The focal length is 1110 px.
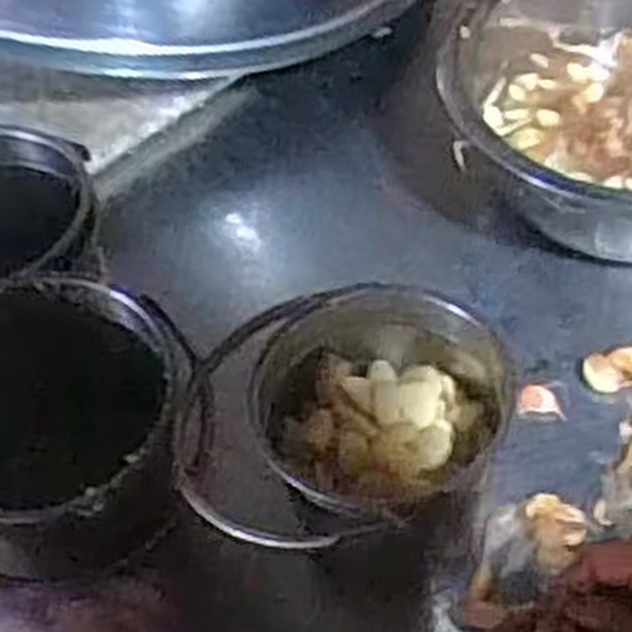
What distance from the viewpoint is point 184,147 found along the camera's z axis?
0.909 m

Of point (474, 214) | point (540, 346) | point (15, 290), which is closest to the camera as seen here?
point (15, 290)

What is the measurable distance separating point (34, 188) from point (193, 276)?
148 millimetres

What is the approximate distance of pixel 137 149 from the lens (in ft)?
2.906

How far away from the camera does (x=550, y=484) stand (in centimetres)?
66.9

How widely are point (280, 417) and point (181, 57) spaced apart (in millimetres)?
345

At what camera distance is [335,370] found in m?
0.616

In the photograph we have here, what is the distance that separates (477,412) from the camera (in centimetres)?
60.0

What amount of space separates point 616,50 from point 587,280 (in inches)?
8.11

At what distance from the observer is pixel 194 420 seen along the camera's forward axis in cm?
59.2

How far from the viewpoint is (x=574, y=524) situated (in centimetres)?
64.2

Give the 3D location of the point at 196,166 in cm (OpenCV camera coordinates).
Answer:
(-8.8, -11.3, 87.1)

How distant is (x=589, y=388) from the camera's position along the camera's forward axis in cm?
70.2

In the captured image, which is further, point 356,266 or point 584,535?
point 356,266

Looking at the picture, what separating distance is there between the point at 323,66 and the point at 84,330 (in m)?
0.377

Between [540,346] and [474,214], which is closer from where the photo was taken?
[540,346]

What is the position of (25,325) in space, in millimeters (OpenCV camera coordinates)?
(-150, 6, 612)

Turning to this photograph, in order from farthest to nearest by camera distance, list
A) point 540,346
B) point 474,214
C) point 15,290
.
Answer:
point 474,214 → point 540,346 → point 15,290

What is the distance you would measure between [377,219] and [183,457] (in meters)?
0.307

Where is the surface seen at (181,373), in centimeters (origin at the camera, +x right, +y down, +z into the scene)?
(-6.9, 3.1, 59.7)

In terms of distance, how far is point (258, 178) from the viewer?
868 millimetres

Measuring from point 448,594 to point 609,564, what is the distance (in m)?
0.106
